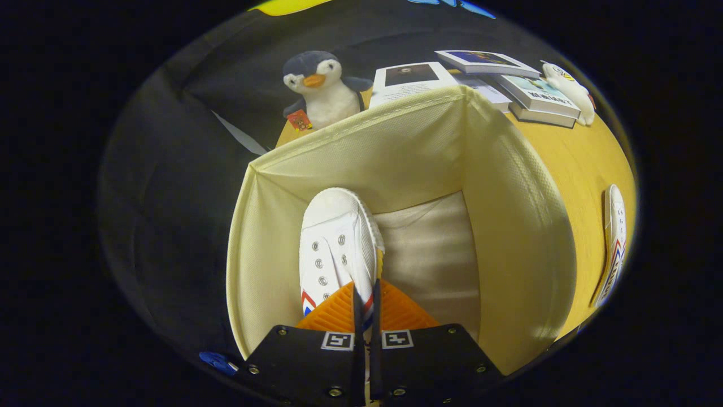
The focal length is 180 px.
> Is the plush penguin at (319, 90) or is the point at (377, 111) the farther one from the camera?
the plush penguin at (319, 90)
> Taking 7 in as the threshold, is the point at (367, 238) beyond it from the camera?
no
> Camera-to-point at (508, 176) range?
3.3 in
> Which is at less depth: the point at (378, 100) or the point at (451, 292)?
the point at (451, 292)
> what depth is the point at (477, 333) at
6.3 in
